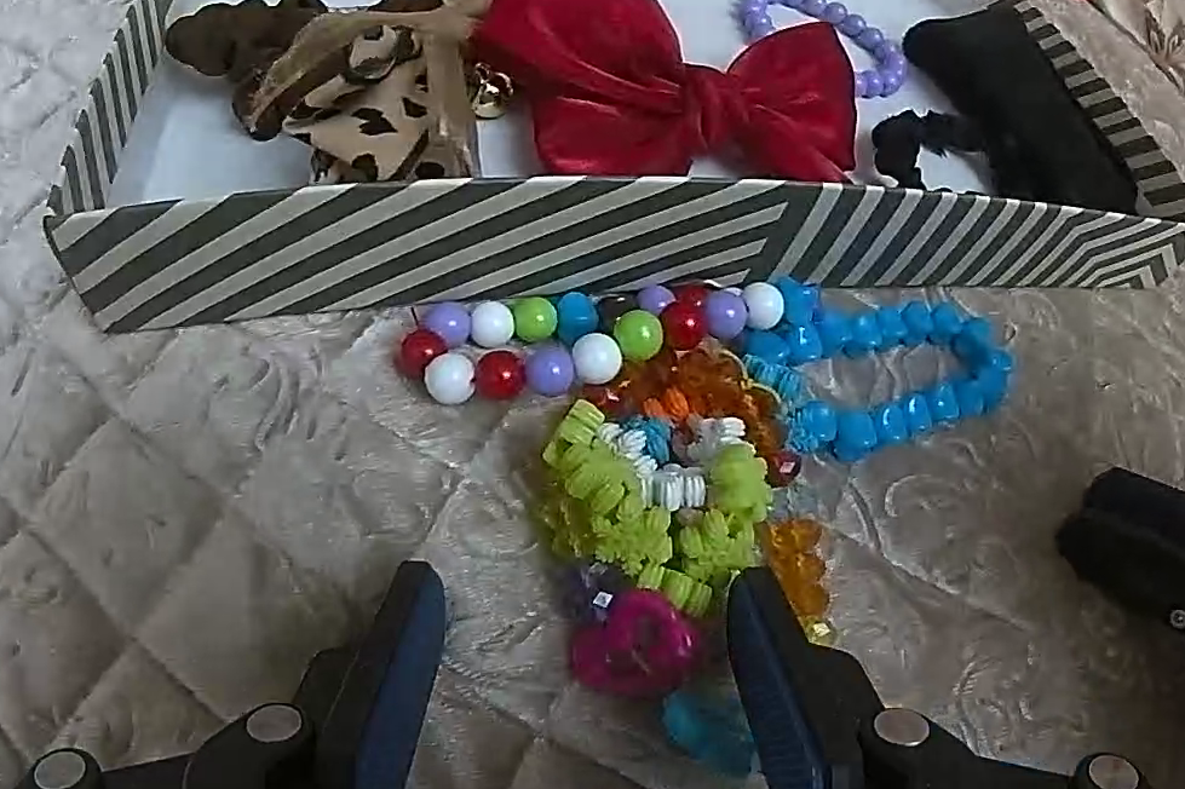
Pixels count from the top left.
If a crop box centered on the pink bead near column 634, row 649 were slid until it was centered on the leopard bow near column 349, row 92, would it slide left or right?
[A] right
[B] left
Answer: B
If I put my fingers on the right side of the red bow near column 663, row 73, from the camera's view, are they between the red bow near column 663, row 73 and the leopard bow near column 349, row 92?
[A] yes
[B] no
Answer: B
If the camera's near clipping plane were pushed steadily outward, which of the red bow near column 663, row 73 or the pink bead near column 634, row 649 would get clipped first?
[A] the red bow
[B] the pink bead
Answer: B
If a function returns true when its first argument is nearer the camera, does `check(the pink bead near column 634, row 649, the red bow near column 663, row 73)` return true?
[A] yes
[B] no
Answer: A
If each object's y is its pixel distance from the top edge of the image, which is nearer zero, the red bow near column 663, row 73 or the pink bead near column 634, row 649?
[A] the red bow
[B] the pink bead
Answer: A
